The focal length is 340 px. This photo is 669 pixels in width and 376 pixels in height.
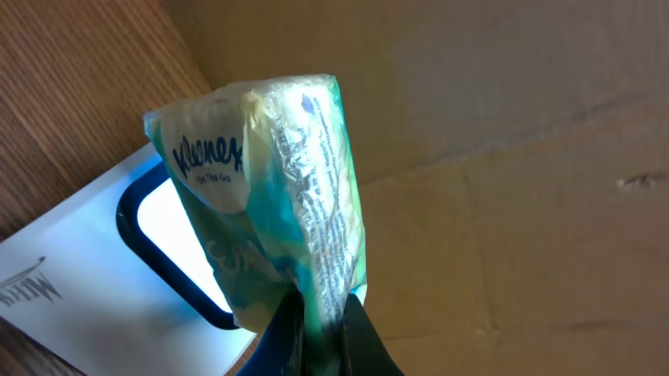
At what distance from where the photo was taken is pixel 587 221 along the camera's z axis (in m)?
0.199

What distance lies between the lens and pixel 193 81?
9.48 inches

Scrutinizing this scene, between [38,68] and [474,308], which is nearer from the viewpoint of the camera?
[38,68]

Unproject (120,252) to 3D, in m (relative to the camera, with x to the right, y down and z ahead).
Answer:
(-0.070, 0.022, 0.112)

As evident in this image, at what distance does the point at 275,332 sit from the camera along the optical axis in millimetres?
67

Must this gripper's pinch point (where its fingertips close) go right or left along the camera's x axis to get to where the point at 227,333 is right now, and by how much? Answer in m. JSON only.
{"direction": "left", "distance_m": 0.041}

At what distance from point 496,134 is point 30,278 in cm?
22.4

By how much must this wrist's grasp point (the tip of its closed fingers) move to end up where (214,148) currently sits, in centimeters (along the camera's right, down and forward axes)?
(-2.5, -4.3, -2.1)

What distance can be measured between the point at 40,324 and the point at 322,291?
0.120 metres

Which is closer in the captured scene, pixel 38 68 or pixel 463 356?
pixel 38 68

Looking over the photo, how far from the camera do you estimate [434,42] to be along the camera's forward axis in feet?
0.636

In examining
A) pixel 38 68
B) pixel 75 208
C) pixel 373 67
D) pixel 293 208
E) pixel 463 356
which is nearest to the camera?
pixel 293 208

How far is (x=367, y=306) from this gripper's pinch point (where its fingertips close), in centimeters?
21.7

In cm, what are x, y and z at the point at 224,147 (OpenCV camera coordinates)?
(-2.3, -0.8, 7.2)

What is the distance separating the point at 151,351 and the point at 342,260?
0.090 m

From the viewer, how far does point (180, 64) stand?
23.5cm

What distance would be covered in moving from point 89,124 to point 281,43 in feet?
0.415

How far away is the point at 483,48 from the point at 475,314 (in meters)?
0.190

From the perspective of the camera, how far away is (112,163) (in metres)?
0.179

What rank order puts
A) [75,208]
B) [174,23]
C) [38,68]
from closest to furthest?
[75,208], [38,68], [174,23]

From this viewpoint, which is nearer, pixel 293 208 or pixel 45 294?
pixel 293 208

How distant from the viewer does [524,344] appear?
0.251m

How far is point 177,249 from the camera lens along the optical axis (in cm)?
12.4

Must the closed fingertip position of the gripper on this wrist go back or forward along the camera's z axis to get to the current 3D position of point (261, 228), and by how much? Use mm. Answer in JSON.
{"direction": "back", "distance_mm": 17}

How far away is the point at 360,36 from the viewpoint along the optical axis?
0.210 meters

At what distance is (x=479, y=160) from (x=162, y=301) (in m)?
0.185

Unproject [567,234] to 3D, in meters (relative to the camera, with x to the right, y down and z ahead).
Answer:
(0.145, 0.029, 0.206)
